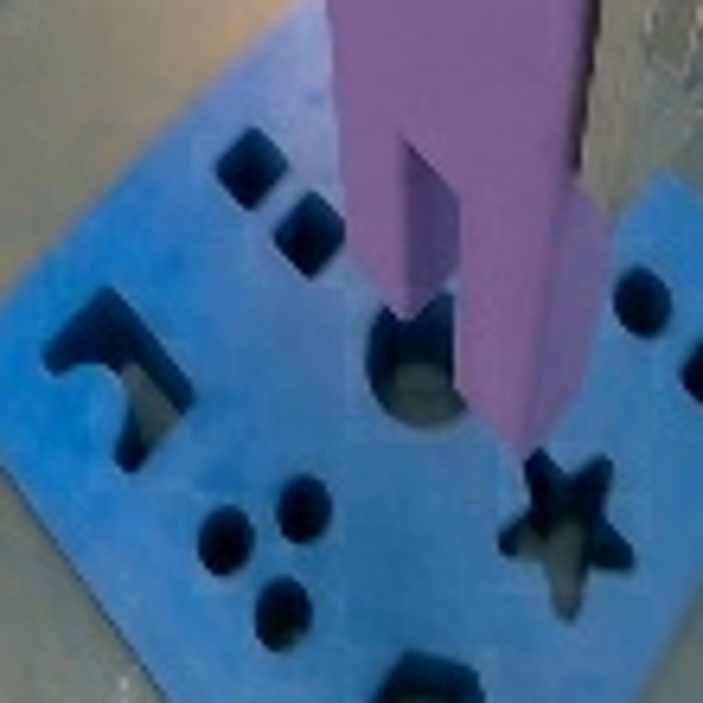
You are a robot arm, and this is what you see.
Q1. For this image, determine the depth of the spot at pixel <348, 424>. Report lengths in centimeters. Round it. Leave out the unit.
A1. 35

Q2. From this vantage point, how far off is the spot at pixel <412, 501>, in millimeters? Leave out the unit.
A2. 338

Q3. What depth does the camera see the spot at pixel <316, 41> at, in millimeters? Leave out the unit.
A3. 402

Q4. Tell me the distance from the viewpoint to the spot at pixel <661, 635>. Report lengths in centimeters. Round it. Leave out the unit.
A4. 32

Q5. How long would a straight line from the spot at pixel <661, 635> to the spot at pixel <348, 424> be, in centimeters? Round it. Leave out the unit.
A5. 11

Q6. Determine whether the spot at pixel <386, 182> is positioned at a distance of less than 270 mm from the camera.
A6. yes

